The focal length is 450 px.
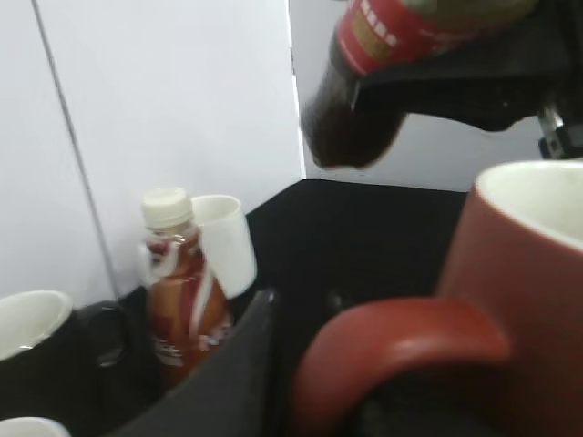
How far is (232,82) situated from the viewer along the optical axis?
2.029ft

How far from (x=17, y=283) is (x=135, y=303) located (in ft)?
0.351

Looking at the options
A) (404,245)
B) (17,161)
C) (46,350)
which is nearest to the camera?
(46,350)

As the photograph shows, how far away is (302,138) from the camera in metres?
0.805

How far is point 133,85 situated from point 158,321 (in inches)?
10.92

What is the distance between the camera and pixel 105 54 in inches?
17.55

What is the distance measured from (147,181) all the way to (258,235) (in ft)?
0.523

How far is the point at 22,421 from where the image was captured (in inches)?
9.01

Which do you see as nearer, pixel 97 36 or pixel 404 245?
pixel 97 36

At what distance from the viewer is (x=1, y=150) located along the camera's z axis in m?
0.371

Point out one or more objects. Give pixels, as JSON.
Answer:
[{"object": "handle", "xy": [401, 340]}, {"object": "cola", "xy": [382, 65]}]

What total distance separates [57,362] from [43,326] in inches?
1.88

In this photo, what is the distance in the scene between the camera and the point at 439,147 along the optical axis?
26.50 inches

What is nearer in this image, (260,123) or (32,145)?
(32,145)

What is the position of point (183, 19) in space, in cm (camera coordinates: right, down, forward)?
(-12.7, -21.6, 53.0)

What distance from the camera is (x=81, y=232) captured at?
441 mm

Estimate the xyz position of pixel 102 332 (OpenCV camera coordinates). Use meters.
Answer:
(-0.151, 0.103, 0.360)

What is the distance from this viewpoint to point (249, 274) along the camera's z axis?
0.468 metres
